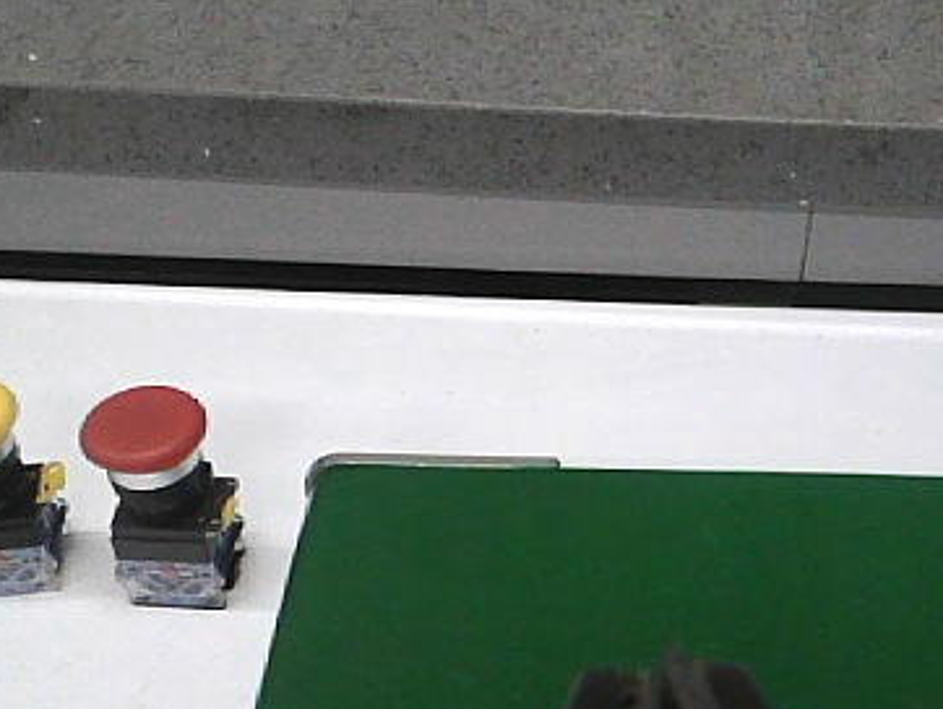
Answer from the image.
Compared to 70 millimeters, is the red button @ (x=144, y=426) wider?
No.
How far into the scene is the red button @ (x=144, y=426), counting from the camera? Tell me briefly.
The depth is 406 millimeters.
